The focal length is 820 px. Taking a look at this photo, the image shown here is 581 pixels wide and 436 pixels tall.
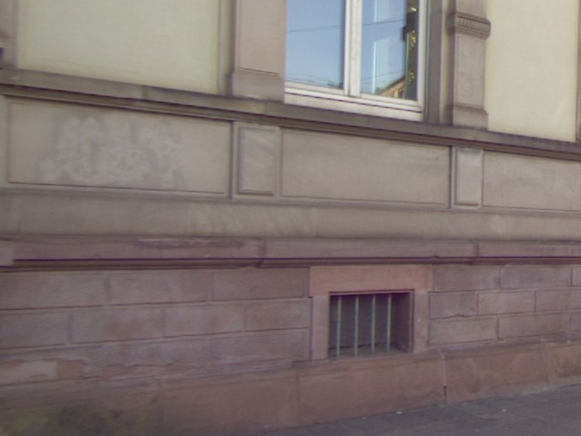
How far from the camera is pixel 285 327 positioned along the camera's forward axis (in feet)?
18.0

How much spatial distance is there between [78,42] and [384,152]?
2.15 metres

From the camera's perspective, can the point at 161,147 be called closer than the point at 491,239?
Yes

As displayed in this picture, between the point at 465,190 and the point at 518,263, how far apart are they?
80 cm

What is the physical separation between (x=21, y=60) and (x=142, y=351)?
1.67 m

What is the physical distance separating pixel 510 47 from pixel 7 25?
3845 mm

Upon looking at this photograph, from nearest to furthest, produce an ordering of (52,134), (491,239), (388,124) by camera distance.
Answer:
(52,134) < (388,124) < (491,239)

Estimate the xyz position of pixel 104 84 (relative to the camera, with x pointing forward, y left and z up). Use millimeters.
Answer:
(4870, 1003, 717)

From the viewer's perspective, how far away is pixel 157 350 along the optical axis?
200 inches

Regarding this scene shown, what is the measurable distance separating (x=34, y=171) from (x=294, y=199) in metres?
1.59

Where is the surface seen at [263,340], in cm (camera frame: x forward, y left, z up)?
(540, 16, -76)

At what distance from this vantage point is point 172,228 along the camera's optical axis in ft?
16.8

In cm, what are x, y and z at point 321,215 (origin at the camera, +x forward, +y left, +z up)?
(564, -23, 2)

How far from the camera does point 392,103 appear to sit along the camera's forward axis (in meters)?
6.35

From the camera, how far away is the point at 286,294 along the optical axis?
5.49 metres

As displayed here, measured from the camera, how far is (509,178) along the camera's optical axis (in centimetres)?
660

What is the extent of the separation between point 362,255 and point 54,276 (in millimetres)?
1980

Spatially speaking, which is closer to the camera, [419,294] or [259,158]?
[259,158]

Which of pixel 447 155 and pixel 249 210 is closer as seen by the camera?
pixel 249 210

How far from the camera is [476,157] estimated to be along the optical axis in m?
6.36

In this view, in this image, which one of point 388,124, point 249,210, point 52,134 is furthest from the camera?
point 388,124

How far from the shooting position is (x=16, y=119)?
4.76 m

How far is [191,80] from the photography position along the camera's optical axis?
529 centimetres
